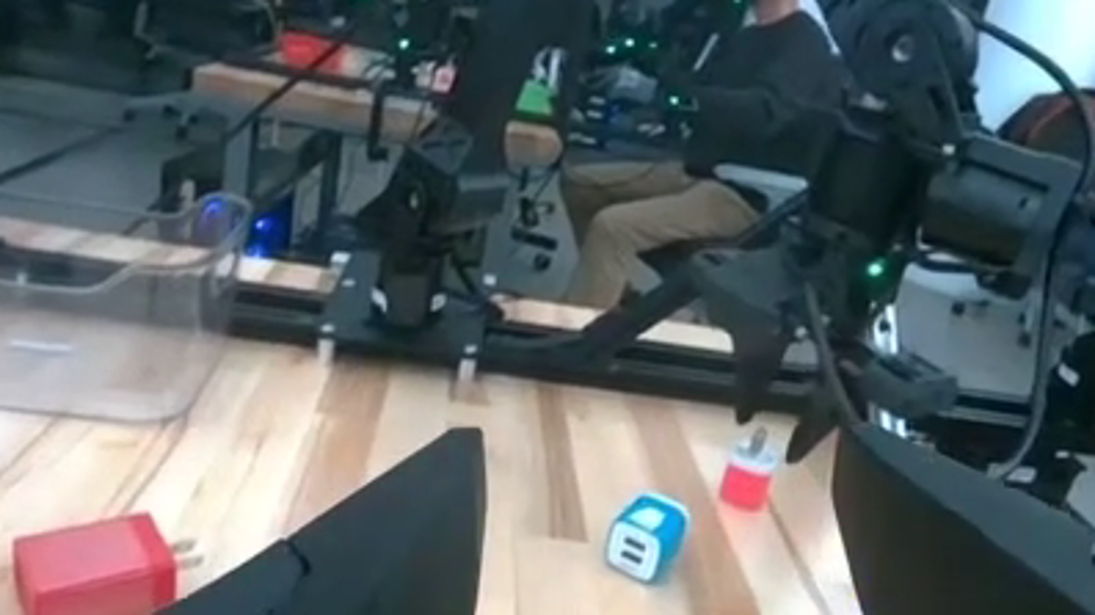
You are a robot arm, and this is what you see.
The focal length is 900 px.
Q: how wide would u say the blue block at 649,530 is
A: Something like 4.0 cm.
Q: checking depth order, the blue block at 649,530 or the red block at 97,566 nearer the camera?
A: It's the red block.
